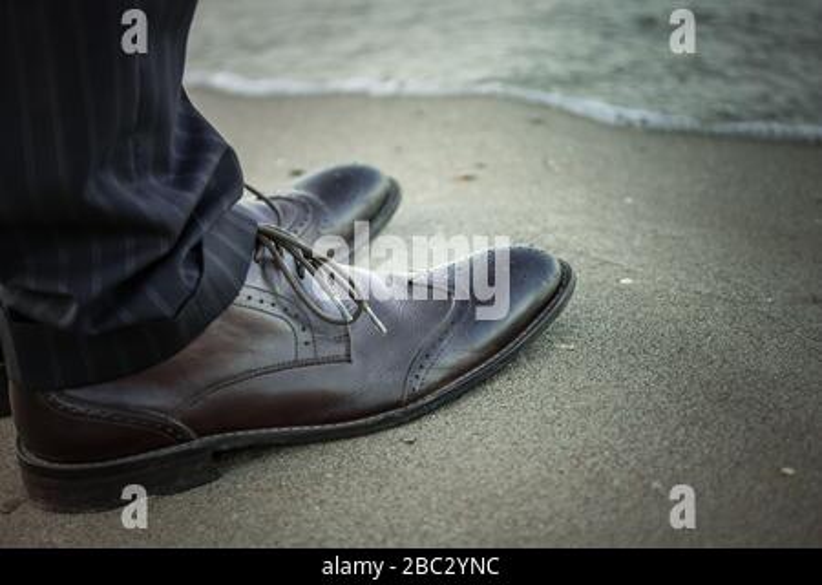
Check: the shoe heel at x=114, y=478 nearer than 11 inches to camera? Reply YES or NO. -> NO
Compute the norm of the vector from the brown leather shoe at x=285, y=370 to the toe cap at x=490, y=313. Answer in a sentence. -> Between the brown leather shoe at x=285, y=370 and the toe cap at x=490, y=313, the distance is 4.4 inches.
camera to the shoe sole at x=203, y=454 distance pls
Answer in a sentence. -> The shoe sole at x=203, y=454 has a depth from the camera of 25.9 inches.
